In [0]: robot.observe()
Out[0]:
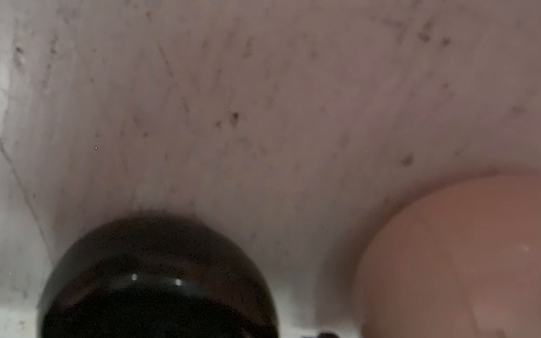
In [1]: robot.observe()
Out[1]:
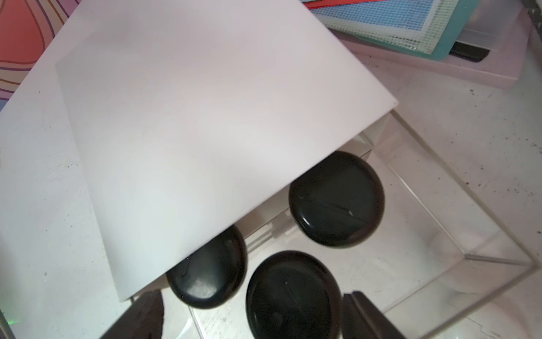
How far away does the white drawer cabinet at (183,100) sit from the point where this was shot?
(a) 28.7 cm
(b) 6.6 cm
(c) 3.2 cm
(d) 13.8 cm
(d) 13.8 cm
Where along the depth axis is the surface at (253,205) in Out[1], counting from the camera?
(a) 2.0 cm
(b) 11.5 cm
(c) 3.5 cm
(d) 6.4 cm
(b) 11.5 cm
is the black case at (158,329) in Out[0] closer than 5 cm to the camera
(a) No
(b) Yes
(a) No
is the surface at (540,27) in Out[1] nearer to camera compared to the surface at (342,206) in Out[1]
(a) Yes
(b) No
(b) No
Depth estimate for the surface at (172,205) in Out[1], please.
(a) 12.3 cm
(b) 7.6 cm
(a) 12.3 cm
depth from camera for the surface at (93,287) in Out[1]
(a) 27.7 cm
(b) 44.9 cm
(a) 27.7 cm
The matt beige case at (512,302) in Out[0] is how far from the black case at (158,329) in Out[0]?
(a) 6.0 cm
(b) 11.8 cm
(a) 6.0 cm
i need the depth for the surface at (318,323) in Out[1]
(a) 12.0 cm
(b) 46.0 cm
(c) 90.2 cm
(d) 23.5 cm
(a) 12.0 cm
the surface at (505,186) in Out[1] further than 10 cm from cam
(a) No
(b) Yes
(b) Yes
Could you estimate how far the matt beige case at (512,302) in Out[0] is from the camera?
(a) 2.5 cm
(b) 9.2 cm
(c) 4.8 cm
(b) 9.2 cm
